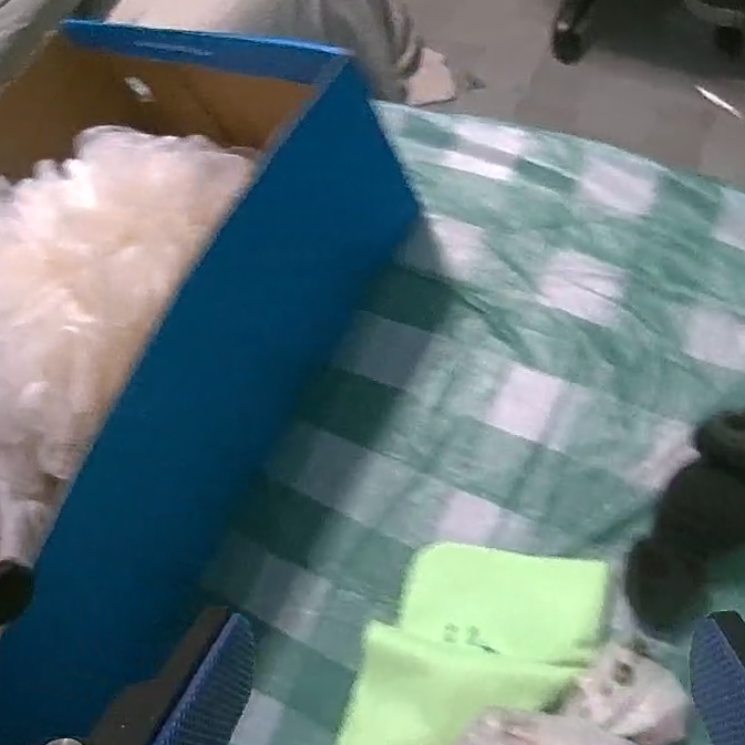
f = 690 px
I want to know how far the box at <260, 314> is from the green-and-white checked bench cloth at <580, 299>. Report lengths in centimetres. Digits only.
14.0

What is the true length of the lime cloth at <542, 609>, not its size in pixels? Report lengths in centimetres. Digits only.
8.6

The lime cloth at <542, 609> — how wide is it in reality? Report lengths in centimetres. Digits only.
4.1

